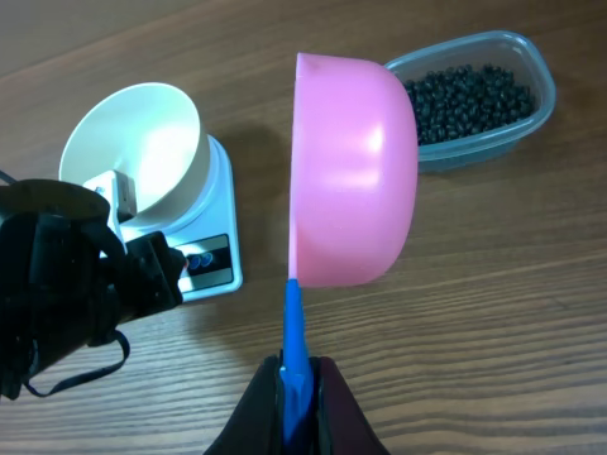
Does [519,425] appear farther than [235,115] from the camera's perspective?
No

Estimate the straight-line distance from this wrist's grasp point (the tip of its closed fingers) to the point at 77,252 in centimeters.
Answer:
20.6

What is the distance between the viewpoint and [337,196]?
0.312ft

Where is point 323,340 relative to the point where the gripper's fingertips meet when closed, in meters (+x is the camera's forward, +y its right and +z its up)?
(0.310, 0.021, -0.077)

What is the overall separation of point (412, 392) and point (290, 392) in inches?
13.01

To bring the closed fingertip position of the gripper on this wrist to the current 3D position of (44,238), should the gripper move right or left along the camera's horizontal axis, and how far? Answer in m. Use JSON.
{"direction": "left", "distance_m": 0.144}

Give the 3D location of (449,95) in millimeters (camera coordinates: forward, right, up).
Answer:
(403, 144, 130)

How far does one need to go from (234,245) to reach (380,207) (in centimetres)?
36.0

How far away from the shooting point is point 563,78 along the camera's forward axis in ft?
1.441

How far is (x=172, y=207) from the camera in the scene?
416 millimetres

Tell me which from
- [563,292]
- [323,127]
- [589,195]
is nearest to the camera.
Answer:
[323,127]

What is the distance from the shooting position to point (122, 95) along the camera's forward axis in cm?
45.8

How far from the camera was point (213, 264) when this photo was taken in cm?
44.4

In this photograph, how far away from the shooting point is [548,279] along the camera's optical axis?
0.373 metres

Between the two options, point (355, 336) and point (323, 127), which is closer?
point (323, 127)

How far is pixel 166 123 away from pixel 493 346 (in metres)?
0.422

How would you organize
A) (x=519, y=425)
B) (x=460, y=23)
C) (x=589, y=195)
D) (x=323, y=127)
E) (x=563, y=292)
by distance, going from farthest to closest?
(x=460, y=23) > (x=589, y=195) > (x=563, y=292) > (x=519, y=425) > (x=323, y=127)

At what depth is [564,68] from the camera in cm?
44.3

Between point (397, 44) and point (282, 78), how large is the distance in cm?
15.2

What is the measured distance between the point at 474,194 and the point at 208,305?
1.003 feet

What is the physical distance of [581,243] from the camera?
1.236 feet

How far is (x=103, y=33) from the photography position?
2.176 feet

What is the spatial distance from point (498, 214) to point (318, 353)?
225 mm

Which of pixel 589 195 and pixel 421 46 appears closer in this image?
pixel 589 195

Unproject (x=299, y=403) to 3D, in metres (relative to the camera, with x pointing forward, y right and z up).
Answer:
(0.076, -0.001, -0.033)

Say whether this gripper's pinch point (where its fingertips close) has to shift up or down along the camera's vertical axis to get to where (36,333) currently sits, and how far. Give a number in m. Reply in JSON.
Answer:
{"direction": "down", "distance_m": 0.029}

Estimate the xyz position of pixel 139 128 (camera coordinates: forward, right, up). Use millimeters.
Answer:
(488, -196, 119)
